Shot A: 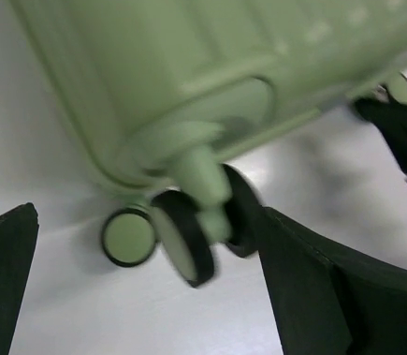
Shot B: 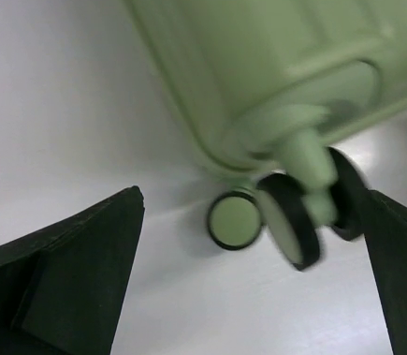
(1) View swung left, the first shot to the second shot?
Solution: yes
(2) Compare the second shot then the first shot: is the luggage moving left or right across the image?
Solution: left
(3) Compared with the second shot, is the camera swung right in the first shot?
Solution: yes
